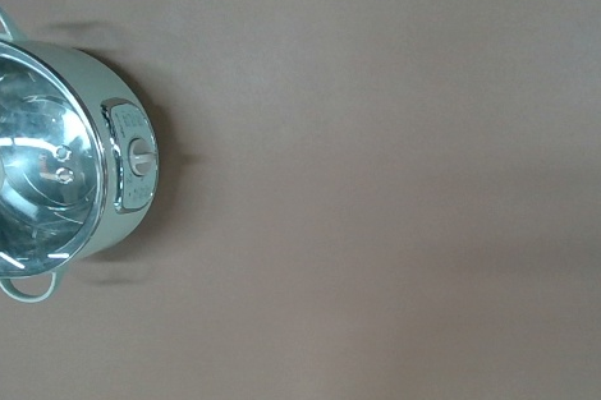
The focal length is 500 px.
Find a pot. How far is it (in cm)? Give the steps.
Location: (36, 189)
Opposite edges: (53, 45), (53, 290)
Span in pixels = 290 - 45 = 245 px
Actual span ≈ 26.0 cm
Depth = focal length · actual span / span in pixels = 500 · 26.0 / 245 = 53.1 cm
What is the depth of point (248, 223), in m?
0.635
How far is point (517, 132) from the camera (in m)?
0.586
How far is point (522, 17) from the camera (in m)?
0.552
